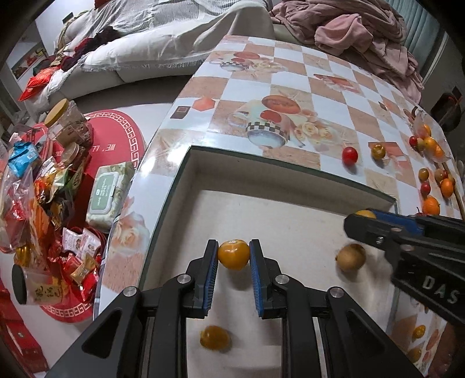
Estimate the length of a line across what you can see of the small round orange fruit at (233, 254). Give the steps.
Physical span: about 2.1 cm
Edges: (233, 239), (233, 270)
Span in pixels = 270 - 239 = 31 px
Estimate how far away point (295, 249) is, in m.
0.144
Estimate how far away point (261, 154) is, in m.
0.184
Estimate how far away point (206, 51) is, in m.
0.701
